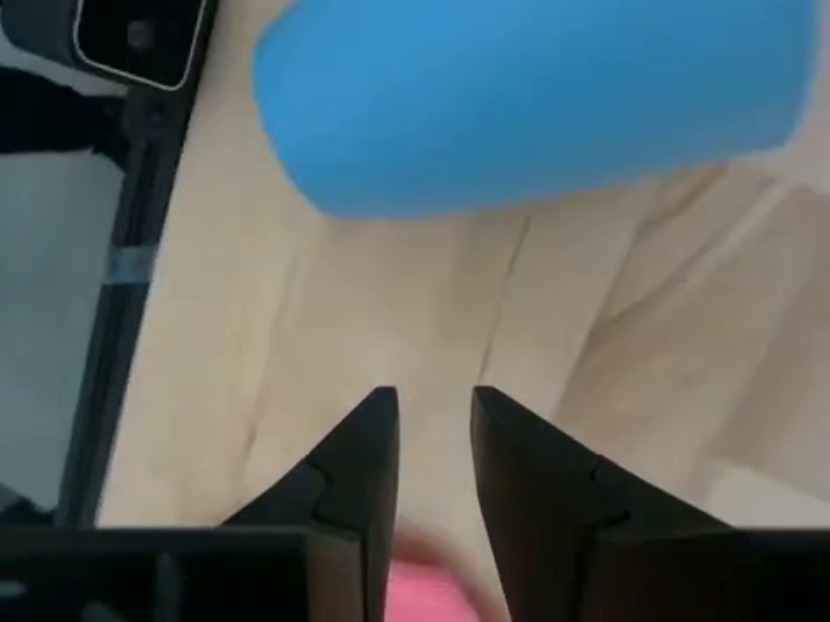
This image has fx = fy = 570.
Prompt: To point the jaws dead-on at the blue cup at <453, 100>, how much should they move horizontally and vertically in the end effector's frame in millimetres? Return JSON. Positive means left and down.
Response: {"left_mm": -2, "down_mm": -56}

Prompt: How far does the TCP still need to travel forward to reach the level of the blue cup at <453, 100> in millimetres? Return JSON.
Response: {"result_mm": 18}

